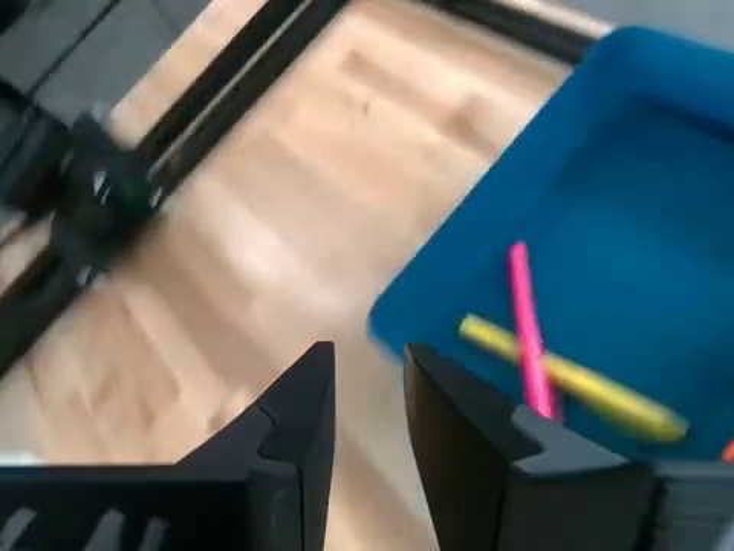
As viewed by the camera, the yellow pencil at [629, 407] sits, relative to the gripper fingers, on the right.
In the camera's frame, moving the yellow pencil at [629, 407] to where the pink pen at [537, 387] is takes 46 millimeters left, 8 millimeters up and 15 millimeters forward.
